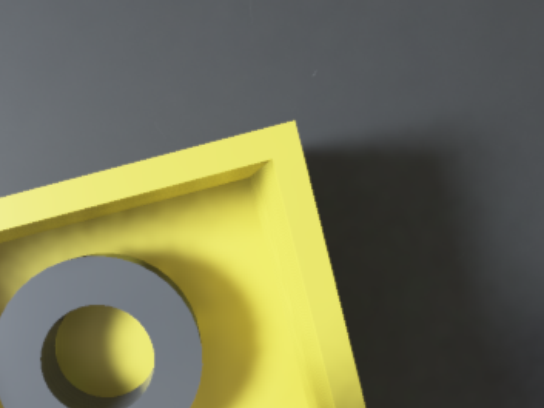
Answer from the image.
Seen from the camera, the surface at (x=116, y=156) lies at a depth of 7.4 in.
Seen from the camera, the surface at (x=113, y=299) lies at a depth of 6.5 in.
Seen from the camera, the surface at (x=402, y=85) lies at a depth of 7.9 in.
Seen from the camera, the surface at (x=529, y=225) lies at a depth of 8.1 in.
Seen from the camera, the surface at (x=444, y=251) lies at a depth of 7.9 in.
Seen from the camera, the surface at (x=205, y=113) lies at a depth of 7.6 in.
